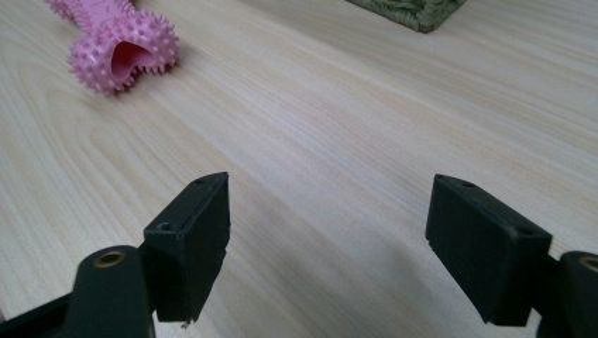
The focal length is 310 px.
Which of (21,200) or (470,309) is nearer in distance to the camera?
(470,309)

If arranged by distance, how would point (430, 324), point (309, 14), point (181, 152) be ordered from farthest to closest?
point (309, 14) → point (181, 152) → point (430, 324)

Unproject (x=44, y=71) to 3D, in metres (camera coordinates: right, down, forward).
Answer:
(-0.164, -0.063, 0.196)

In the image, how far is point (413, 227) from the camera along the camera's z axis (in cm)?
12.4

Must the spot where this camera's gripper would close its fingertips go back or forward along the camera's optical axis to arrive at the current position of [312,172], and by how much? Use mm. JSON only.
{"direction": "forward", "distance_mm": 28}

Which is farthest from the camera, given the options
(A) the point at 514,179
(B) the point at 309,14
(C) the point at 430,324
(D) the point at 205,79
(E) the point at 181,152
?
(B) the point at 309,14

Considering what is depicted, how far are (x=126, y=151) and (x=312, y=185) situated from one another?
0.323ft

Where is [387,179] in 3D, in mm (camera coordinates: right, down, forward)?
(39, 5, 135)

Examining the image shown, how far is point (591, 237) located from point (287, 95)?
0.470 ft

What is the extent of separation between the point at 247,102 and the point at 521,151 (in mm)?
134

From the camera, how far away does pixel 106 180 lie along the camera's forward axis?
0.490 ft

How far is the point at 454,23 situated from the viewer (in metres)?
0.182

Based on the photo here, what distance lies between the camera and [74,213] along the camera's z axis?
14.2 centimetres

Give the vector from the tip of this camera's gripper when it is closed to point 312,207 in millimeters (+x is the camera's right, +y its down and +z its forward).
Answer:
(-3, 10, 20)

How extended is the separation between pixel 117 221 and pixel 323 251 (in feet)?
0.307

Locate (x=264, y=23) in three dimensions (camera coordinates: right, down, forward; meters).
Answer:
(-0.022, -0.095, 0.199)

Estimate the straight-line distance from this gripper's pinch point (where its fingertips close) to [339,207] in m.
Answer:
0.023

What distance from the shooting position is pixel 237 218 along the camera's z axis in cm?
13.3

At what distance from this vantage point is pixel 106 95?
0.176 m

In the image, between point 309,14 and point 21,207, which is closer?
point 21,207

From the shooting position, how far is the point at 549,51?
16.4 cm

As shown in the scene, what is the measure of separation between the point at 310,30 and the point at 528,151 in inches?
5.33

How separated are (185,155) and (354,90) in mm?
93

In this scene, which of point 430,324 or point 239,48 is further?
point 239,48

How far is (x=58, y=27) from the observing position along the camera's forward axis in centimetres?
21.9

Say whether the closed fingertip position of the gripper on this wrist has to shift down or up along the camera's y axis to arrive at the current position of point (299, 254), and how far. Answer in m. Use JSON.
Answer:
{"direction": "down", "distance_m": 0.028}

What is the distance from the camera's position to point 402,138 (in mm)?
145
